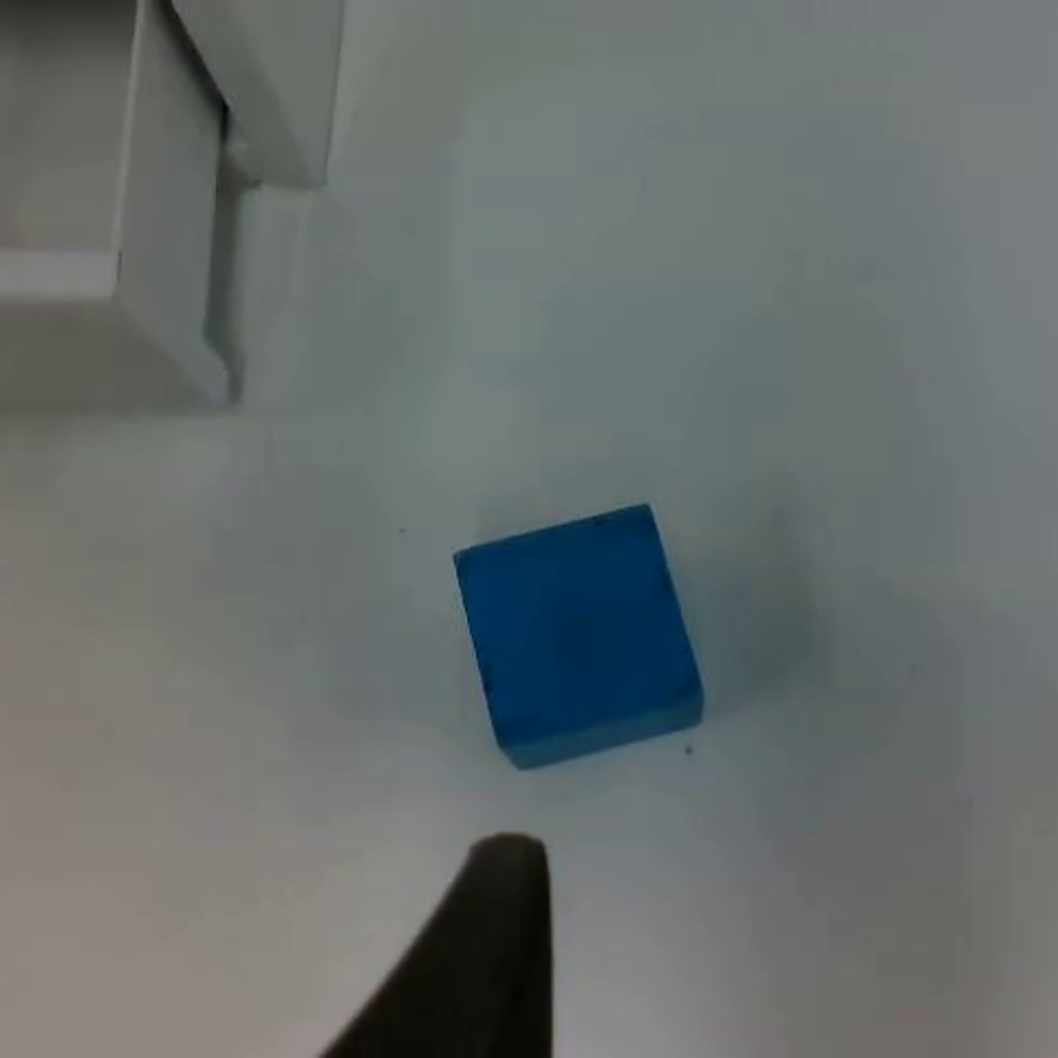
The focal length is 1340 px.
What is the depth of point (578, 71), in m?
0.408
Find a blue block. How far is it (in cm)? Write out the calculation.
Position in the image: (589, 671)
Opposite edges: (479, 664), (679, 611)
Apparent span = sqrt((679 - 479)^2 + (664 - 611)^2) = 207 px
Actual span: about 4.8 cm
Depth = focal length * actual span / apparent span = 1340 * 4.8 / 207 = 31.1 cm
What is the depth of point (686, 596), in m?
0.361
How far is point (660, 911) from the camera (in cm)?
33.8
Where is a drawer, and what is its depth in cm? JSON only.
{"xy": [65, 120], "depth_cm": 37.1}
